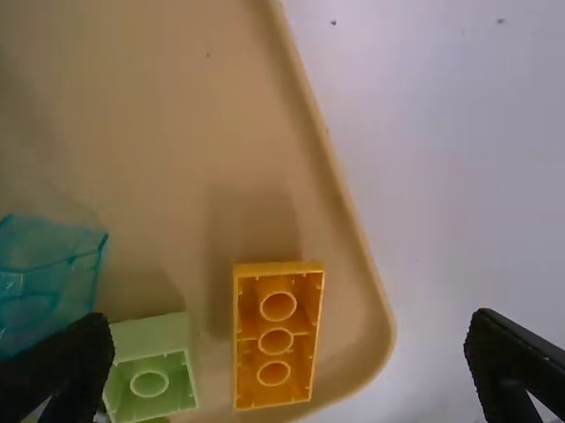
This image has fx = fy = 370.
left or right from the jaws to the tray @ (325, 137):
Right
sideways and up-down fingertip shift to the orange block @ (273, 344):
6 mm to the left and 37 mm down
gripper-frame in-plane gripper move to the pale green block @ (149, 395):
51 mm to the left and 50 mm down
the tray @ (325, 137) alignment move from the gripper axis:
13 mm to the right and 34 mm up
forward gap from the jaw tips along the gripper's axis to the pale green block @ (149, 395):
18 mm
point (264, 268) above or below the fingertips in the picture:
Above
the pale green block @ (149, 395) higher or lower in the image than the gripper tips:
Lower
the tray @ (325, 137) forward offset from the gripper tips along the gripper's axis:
59 mm
